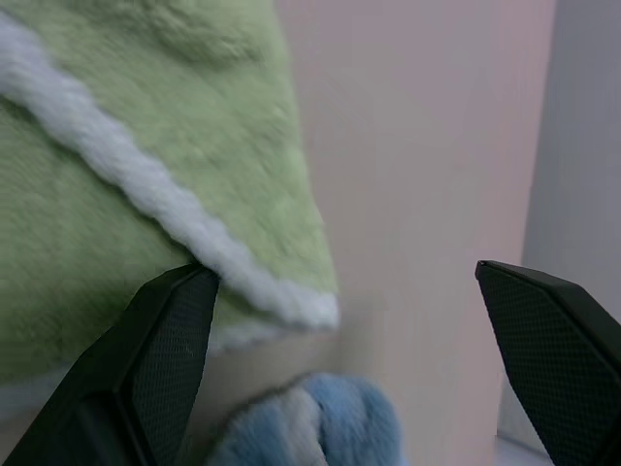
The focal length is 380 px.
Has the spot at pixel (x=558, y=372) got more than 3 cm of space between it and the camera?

yes

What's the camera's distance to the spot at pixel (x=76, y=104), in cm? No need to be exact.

7 cm

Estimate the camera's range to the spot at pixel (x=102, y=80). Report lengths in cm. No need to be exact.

7 cm

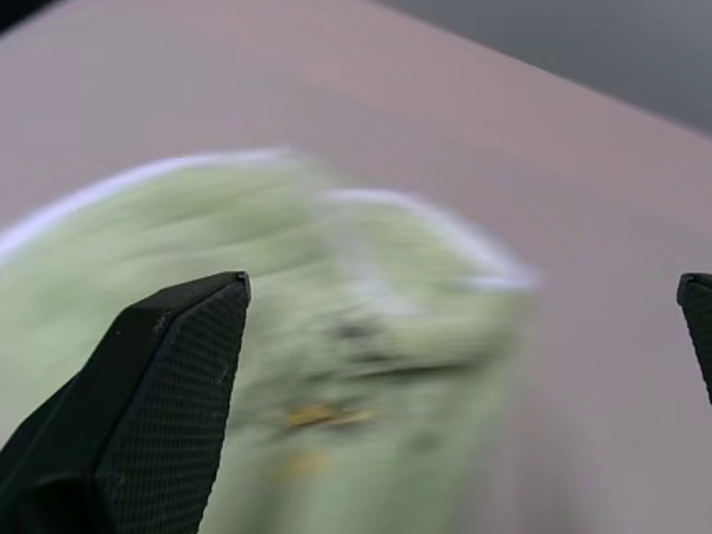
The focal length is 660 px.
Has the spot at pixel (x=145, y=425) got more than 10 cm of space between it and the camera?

no

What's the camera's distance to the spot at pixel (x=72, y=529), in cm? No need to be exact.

6 cm

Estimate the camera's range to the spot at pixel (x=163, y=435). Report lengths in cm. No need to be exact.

7 cm

